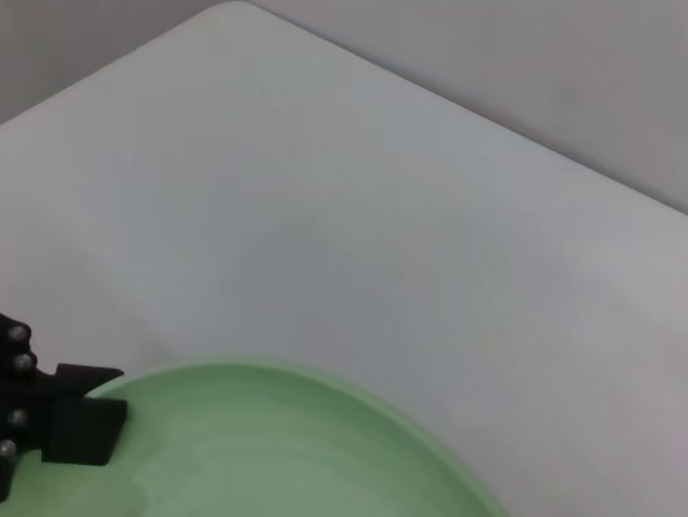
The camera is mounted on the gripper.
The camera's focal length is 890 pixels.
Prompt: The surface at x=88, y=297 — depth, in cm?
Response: Looks like 51.5cm.

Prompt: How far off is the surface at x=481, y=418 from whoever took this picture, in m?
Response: Estimated at 0.419m.

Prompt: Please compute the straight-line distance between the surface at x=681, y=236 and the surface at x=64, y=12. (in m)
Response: Approximately 0.812m.

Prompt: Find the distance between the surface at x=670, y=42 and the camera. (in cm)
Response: It's about 42.0cm away.

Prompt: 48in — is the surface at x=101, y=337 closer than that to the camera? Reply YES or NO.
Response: YES

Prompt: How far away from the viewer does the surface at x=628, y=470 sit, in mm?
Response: Roughly 391mm.

